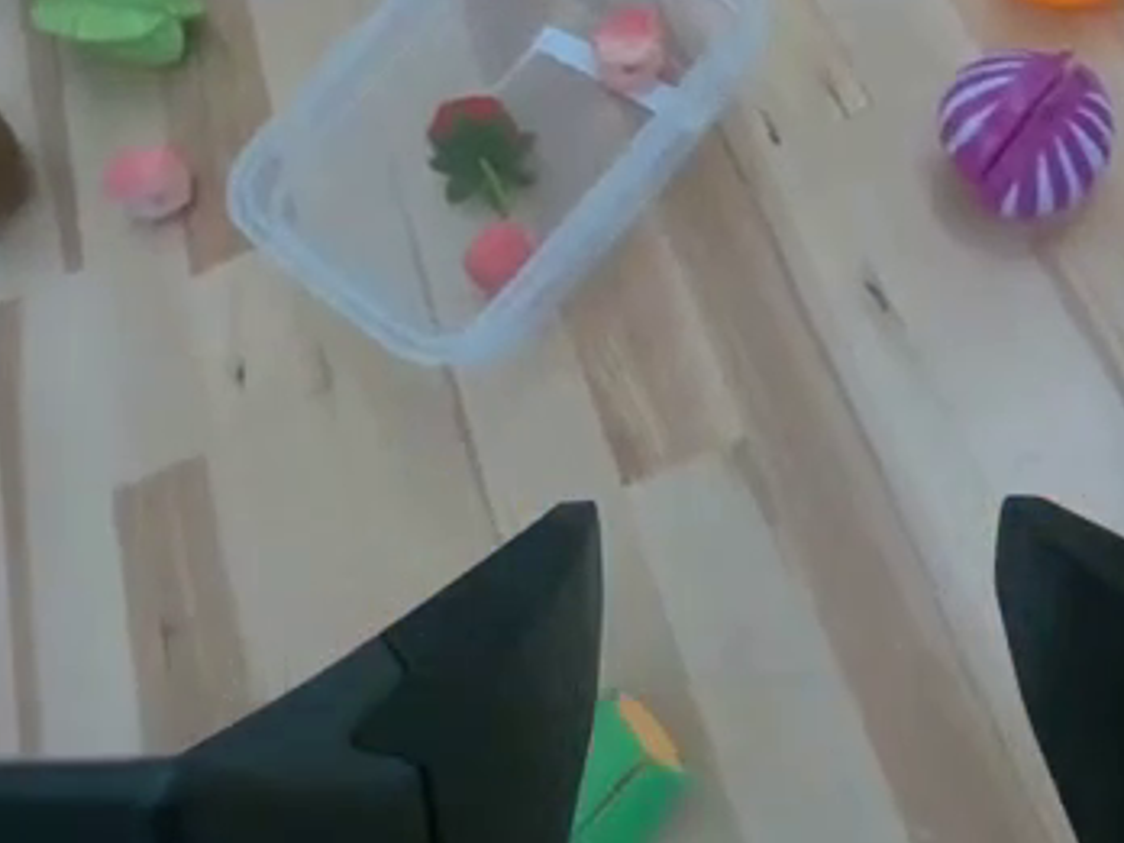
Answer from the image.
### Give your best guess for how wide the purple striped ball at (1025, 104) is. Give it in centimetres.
roughly 5.2 cm

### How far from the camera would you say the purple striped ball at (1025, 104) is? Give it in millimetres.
roughly 318 mm

